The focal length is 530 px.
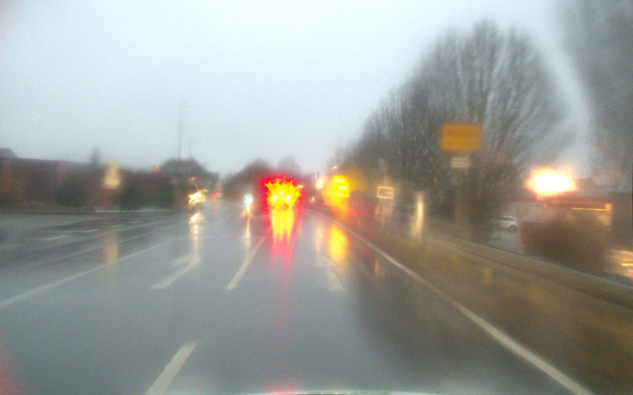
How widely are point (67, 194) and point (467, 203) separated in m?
23.6

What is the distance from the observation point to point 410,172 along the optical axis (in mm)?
20546

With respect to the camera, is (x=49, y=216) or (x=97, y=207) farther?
(x=97, y=207)

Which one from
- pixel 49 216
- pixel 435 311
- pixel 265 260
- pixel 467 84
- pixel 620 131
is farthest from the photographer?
pixel 265 260

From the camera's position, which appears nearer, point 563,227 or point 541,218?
point 563,227

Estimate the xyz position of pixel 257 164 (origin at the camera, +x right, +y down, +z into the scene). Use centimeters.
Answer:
(-398, -179, 3322)

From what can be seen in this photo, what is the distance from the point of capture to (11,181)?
3135 centimetres

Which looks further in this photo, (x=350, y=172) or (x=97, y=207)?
(x=350, y=172)

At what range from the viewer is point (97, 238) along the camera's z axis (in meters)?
34.5

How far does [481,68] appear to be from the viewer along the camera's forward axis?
1885cm

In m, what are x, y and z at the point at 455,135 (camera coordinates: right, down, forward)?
(3.04, -1.27, 12.09)

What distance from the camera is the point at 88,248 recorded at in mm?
34256

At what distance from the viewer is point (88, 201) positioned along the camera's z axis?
34.2 metres

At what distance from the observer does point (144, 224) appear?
129 feet

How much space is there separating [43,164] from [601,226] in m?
30.2

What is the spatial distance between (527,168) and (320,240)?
35677mm

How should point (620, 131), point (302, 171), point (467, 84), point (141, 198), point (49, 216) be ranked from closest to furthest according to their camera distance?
point (620, 131) < point (467, 84) < point (49, 216) < point (141, 198) < point (302, 171)

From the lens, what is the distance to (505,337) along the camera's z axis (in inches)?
232

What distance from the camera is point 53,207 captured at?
30.4 m

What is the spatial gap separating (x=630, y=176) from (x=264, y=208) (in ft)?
104

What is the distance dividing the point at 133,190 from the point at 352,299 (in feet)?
66.4

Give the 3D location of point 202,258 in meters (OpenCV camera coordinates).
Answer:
(-2.73, 1.40, 12.17)

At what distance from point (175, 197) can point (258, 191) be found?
10.6 metres
